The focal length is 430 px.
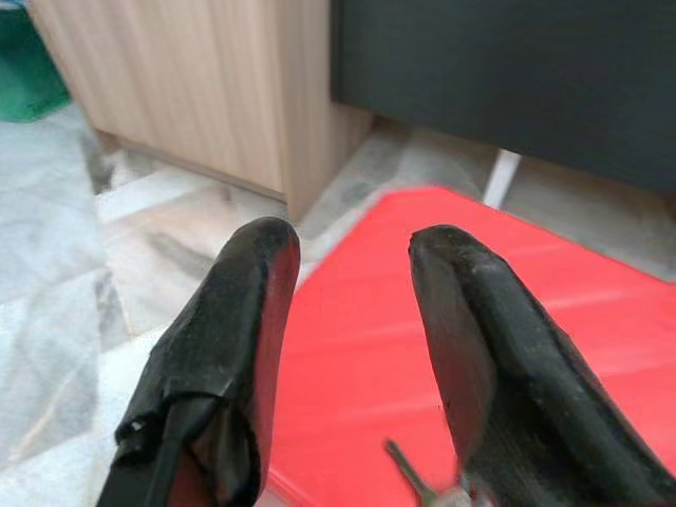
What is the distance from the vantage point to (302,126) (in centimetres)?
81.7

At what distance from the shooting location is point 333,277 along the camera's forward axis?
0.303m

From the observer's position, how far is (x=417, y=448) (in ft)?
0.731

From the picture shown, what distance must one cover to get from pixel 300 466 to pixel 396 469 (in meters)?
0.048

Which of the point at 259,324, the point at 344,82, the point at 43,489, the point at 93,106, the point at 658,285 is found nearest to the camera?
the point at 259,324

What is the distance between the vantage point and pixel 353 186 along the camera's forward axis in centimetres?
105.1

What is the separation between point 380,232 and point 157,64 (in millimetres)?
672

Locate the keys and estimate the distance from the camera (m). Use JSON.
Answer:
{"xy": [416, 484], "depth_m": 0.210}

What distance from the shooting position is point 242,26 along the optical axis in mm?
648

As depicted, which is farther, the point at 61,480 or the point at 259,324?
the point at 61,480

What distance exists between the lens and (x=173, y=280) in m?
0.857

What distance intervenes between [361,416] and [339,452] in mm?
22

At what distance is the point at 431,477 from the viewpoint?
21.2 centimetres

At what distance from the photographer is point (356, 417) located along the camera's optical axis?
0.234m

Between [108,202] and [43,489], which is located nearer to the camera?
[43,489]

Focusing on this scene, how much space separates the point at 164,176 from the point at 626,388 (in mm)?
1039

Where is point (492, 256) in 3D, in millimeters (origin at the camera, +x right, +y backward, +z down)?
(27, -75, 1)

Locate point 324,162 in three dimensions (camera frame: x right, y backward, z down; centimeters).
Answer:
(-3.0, -97.0, -19.6)
